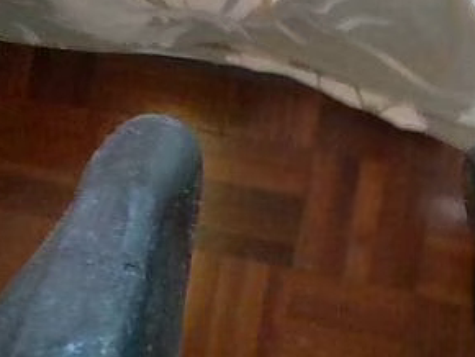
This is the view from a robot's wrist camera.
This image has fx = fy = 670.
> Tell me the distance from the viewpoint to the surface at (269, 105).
69.4 cm
